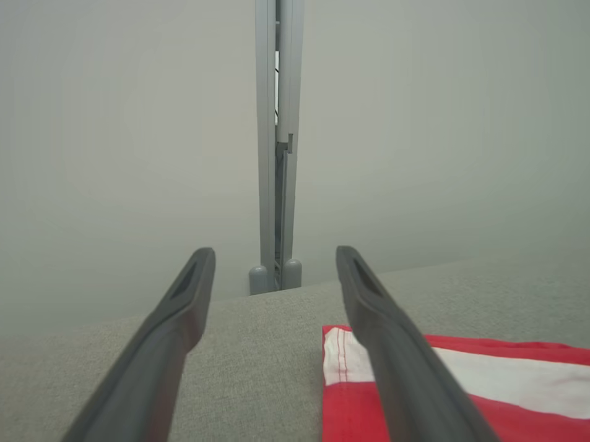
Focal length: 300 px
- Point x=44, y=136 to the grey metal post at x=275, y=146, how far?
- Approx. 37 cm
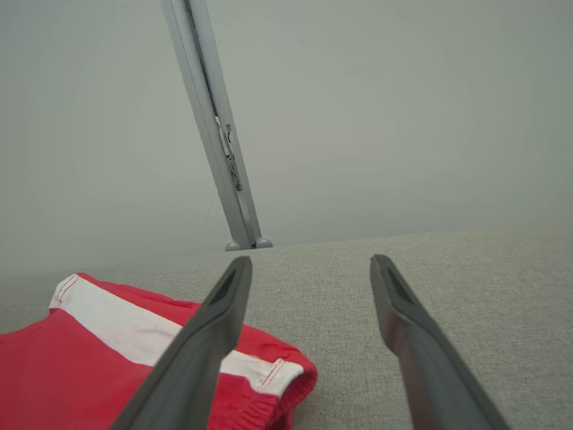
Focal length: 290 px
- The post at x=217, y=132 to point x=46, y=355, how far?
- Approx. 50 cm
